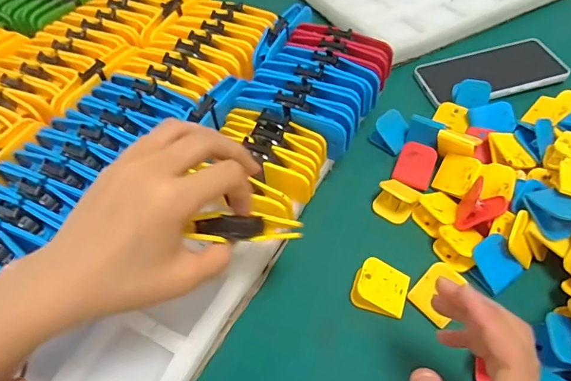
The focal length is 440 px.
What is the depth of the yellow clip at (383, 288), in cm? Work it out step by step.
Opposite edges: (354, 279), (407, 294)
Actual span ≈ 4.5 cm
Span in pixels = sqrt((407 - 354)^2 + (294 - 279)^2) = 55 px
Distance = focal length * actual span / span in pixels = 440 * 4.5 / 55 = 36.0 cm
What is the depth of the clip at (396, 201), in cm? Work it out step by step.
Opposite edges: (379, 183), (418, 202)
Actual span ≈ 4.0 cm
Span in pixels = sqrt((418 - 379)^2 + (202 - 183)^2) = 43 px
Distance = focal length * actual span / span in pixels = 440 * 4.0 / 43 = 40.9 cm
